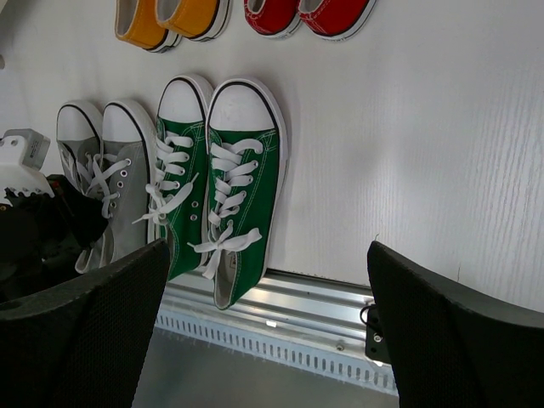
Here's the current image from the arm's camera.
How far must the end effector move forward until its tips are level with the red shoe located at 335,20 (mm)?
232 millimeters
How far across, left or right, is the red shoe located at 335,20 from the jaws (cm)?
right: 5.7 centimeters
